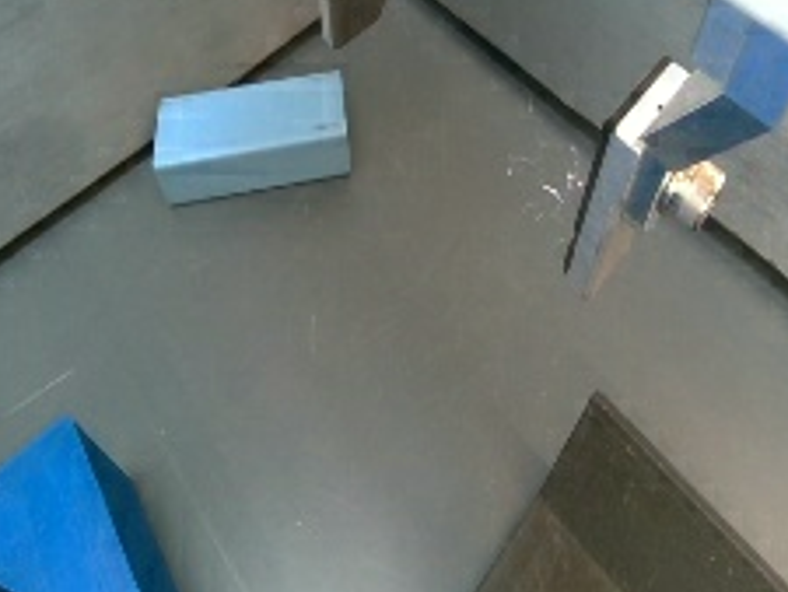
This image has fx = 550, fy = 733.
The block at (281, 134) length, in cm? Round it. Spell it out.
ten centimetres

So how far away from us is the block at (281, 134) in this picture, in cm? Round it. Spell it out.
twenty-nine centimetres

